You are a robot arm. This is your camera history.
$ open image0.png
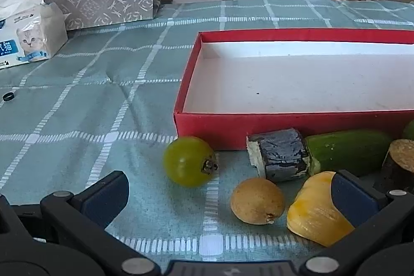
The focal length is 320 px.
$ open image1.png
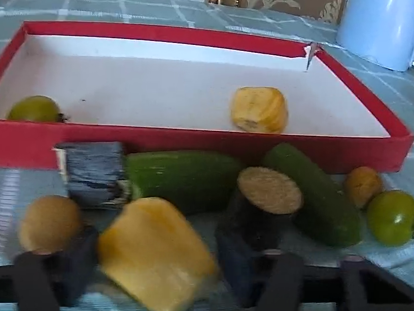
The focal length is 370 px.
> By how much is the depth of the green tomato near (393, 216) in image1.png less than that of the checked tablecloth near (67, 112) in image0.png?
11.4 cm
